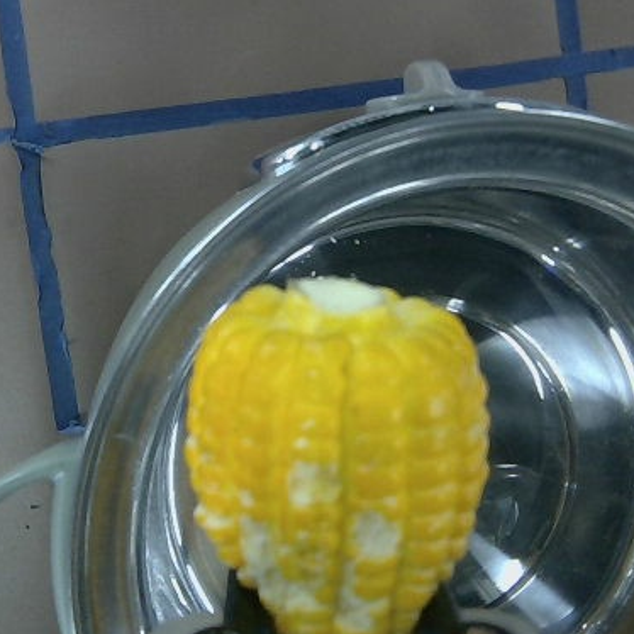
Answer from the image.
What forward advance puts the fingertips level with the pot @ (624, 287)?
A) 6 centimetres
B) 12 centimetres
B) 12 centimetres
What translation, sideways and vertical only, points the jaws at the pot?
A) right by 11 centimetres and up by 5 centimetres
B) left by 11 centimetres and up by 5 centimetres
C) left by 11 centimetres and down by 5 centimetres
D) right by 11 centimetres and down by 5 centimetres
A) right by 11 centimetres and up by 5 centimetres
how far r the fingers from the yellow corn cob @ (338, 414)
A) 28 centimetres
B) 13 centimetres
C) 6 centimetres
C) 6 centimetres
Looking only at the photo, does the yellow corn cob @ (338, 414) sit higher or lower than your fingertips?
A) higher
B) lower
A) higher
